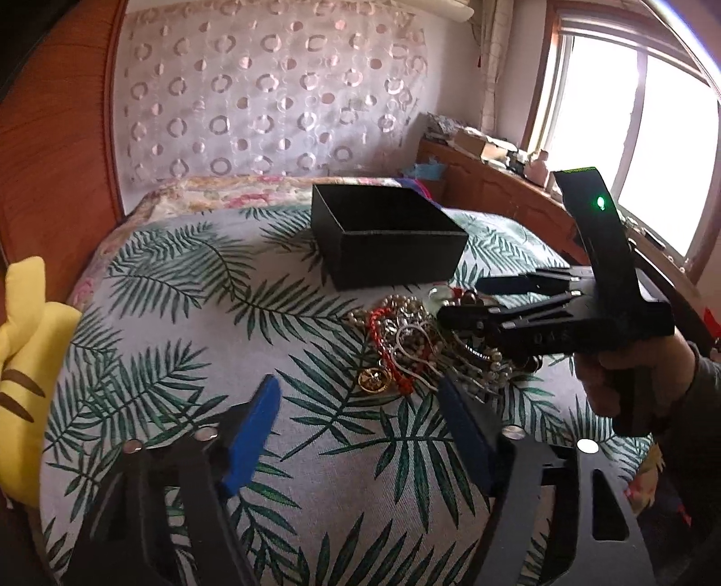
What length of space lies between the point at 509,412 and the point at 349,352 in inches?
5.00

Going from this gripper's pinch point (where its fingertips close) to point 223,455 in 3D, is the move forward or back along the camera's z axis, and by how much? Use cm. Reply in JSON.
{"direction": "back", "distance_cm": 6.6}

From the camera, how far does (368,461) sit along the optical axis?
13.7 centimetres

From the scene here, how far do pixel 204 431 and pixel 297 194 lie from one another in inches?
48.75

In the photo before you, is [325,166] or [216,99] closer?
[216,99]

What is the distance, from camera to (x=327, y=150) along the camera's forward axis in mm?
1854

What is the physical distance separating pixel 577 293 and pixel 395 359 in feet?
0.44

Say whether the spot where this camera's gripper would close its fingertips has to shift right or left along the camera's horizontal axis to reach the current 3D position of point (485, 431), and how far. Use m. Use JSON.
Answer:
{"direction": "right", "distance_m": 0.040}

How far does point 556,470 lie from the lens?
54mm

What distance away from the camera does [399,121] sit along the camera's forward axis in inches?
71.52

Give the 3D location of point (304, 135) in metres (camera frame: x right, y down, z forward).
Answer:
(-0.407, -1.258, 1.720)

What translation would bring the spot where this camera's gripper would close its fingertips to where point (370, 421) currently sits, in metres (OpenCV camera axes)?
(0.007, 0.034, 0.026)

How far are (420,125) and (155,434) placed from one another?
2.46 metres

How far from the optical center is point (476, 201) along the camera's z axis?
160.5cm

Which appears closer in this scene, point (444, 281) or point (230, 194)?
point (444, 281)

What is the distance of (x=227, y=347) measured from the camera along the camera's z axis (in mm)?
179

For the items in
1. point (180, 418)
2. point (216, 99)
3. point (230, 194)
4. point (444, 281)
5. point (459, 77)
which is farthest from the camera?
point (459, 77)

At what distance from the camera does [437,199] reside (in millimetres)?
1870

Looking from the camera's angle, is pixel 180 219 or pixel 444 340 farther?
pixel 180 219

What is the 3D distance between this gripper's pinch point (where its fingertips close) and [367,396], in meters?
0.04

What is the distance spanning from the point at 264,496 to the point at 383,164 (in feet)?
7.58

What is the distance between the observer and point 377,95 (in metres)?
1.63

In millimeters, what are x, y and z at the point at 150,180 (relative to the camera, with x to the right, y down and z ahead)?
(-1560, -937, 1460)

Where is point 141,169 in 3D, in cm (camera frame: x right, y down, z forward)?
(-160.3, -100.8, 136.8)

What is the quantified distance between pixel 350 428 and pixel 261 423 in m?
0.07

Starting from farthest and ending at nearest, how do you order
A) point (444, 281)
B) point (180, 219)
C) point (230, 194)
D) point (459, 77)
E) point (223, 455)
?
1. point (459, 77)
2. point (230, 194)
3. point (180, 219)
4. point (444, 281)
5. point (223, 455)

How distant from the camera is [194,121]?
4.387 ft
